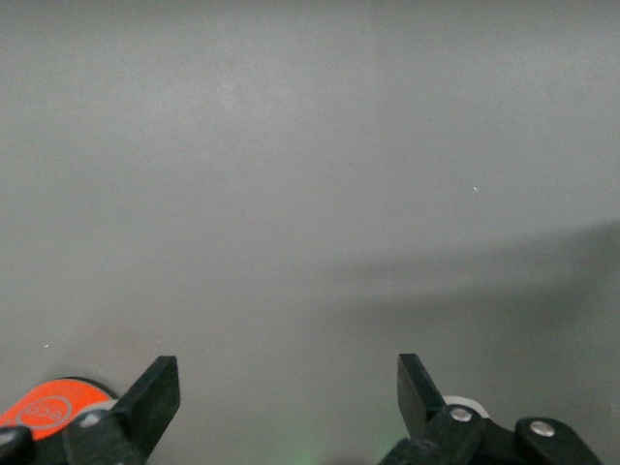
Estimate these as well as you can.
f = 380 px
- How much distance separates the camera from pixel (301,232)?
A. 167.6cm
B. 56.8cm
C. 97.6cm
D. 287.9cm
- B. 56.8cm
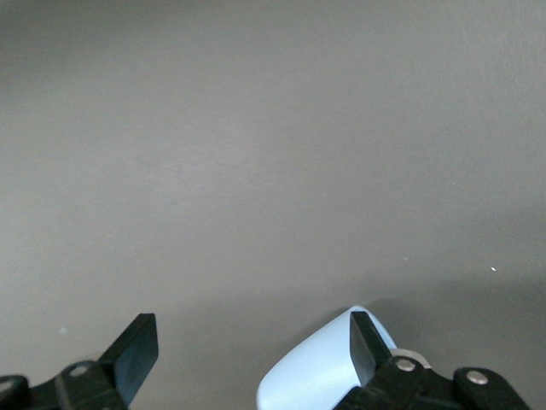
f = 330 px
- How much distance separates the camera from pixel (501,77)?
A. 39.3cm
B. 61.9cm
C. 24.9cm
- C. 24.9cm
